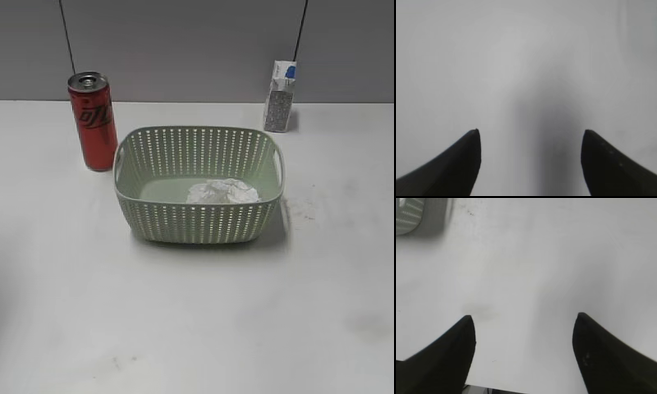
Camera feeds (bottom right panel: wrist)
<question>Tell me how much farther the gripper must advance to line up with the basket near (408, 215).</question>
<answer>19 centimetres more.</answer>
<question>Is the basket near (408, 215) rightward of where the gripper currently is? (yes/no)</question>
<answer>No.</answer>
